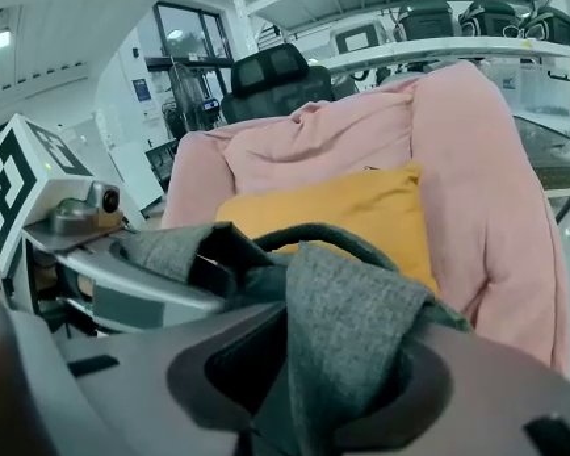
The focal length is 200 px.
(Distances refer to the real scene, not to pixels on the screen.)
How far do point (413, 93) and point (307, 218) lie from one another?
0.273 meters

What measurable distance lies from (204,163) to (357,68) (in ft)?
3.483

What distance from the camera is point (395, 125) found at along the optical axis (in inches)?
10.28

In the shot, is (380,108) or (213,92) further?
(213,92)

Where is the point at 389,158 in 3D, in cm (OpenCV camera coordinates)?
(16.6, -11.0, 27.7)

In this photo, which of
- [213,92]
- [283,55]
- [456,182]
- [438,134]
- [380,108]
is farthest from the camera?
[213,92]

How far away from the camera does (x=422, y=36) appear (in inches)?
22.58

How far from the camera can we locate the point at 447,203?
0.670 ft

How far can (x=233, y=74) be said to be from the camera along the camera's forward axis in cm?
74.9

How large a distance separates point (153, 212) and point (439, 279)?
11.544ft

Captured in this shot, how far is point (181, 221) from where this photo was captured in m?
0.402

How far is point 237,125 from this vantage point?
16.74 inches

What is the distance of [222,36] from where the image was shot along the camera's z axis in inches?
187.52

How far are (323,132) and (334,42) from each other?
1055 mm

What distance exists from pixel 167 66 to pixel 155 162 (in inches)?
103.52

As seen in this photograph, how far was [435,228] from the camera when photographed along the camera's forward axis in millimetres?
219

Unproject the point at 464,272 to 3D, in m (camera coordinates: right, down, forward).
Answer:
(0.220, 0.062, 0.188)

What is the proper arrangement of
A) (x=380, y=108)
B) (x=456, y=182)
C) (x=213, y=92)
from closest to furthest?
(x=456, y=182), (x=380, y=108), (x=213, y=92)

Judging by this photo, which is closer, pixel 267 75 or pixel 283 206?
pixel 283 206

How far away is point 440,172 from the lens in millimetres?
212

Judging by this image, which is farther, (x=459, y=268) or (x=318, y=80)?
(x=318, y=80)

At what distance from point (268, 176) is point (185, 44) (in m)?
6.490

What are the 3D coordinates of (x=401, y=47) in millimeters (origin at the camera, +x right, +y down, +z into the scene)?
(501, -807, 584)
